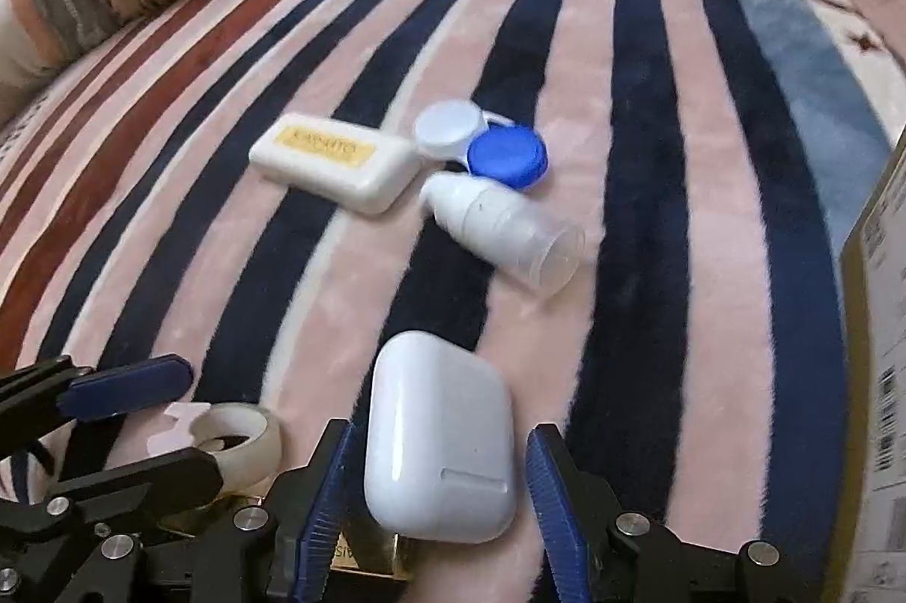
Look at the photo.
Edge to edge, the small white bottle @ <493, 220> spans 2 centimeters.
